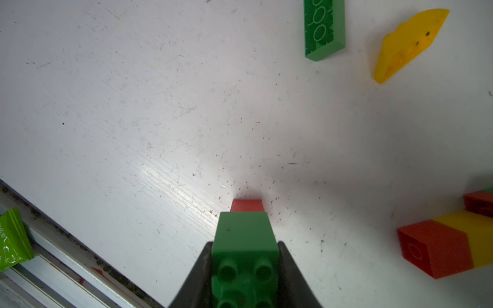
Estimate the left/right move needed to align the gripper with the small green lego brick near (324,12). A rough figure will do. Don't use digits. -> Seventy-three millimetres right
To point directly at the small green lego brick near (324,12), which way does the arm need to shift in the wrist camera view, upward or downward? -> Up
